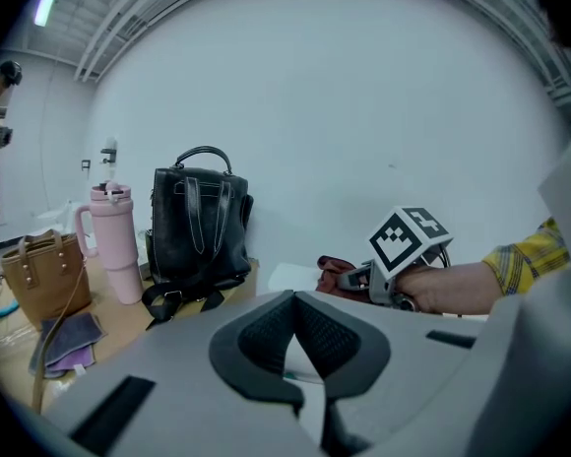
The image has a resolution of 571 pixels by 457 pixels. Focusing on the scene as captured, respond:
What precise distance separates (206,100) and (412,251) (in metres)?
0.814

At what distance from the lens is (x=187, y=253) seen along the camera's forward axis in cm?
30.6

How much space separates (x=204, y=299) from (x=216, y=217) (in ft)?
0.680

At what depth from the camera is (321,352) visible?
0.078 meters

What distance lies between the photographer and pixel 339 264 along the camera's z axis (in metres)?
0.284

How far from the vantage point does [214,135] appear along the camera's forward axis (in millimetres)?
491

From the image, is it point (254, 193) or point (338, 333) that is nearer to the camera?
point (338, 333)

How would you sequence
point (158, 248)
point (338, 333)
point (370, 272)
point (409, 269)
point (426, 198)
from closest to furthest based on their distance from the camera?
point (338, 333), point (409, 269), point (370, 272), point (158, 248), point (426, 198)

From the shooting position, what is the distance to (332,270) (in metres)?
0.281

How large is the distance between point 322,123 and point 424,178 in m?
0.380

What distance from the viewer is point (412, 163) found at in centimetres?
35.3

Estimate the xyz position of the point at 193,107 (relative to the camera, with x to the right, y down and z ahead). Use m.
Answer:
(-0.419, -0.529, 0.488)

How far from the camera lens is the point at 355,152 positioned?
39.4 centimetres

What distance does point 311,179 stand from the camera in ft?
1.458

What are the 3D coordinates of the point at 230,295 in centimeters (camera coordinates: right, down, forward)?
(-14.1, 17.4, 35.6)

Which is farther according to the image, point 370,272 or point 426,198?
point 426,198

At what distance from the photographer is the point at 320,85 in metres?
0.367

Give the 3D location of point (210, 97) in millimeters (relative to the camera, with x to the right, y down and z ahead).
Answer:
(-328, -549, 461)

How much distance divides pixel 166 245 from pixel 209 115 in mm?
535

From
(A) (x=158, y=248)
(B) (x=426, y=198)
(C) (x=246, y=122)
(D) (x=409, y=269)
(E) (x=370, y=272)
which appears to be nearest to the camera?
(D) (x=409, y=269)

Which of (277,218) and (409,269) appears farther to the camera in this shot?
(277,218)

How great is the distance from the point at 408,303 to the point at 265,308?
174 mm

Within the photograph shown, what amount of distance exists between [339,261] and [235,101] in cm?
64.5
